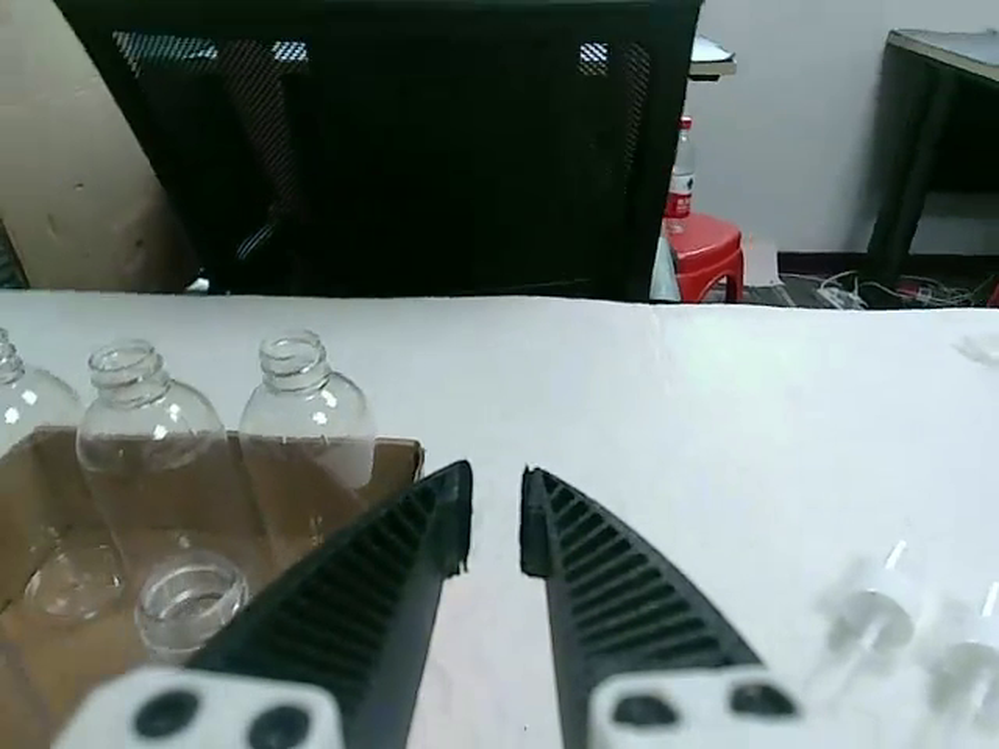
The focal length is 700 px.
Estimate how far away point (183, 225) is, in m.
0.701
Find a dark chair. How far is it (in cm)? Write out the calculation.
Position in the image: (389, 142)
Endpoints: (144, 150), (675, 150)
Span in pixels = 675 − 144 = 531 px
Physical span ≈ 46.9 cm
Depth = focal length × physical span / span in pixels = 700 × 46.9 / 531 = 61.8 cm
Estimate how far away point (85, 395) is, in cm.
38.5
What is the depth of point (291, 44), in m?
0.520
